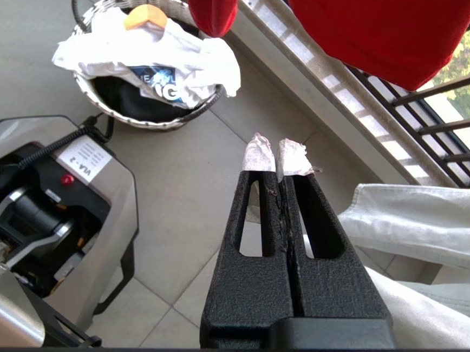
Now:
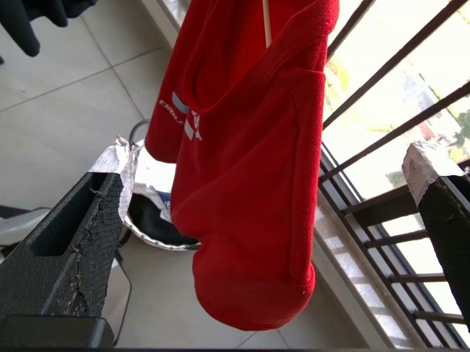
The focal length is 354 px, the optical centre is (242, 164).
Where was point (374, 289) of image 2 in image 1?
[377, 117]
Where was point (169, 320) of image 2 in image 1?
[180, 199]
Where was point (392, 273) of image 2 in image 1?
[395, 97]
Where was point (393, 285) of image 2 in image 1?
[397, 109]
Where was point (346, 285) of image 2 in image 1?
[347, 119]
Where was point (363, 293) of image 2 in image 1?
[367, 124]
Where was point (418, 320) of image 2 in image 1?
[423, 137]
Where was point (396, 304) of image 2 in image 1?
[400, 127]
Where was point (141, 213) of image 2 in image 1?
[119, 97]
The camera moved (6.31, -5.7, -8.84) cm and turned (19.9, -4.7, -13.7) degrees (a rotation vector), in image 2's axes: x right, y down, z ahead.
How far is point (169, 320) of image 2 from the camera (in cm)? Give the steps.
In image 1: (180, 199)
Lens distortion: small
Corrected for the turn = (180, 199) rotated by (-19.9, 4.7, 13.7) degrees = (183, 316)
Parallax in x = 183 − 169 = 14 px
Pixels from centre = 183 − 242 = -59 px
Depth = (focal length × move right − pixels from centre × move ahead) ÷ parallax = (354 × 6.31 − (-59) × (-8.84)) ÷ 14 = (2233.74 − 521.56) ÷ 14 = 1712.18 ÷ 14 = 122.3 cm
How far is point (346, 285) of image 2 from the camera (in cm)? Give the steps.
In image 1: (347, 119)
Lens distortion: small
Corrected for the turn = (347, 119) rotated by (-19.9, 4.7, 13.7) degrees = (376, 275)
Parallax in x = 376 − 346 = 30 px
Pixels from centre = 376 − 242 = 134 px
Depth = (focal length × move right − pixels from centre × move ahead) ÷ parallax = (354 × 6.31 − 134 × (-8.84)) ÷ 30 = (2233.74 − (-1184.56)) ÷ 30 = 3418.3 ÷ 30 = 113.9 cm
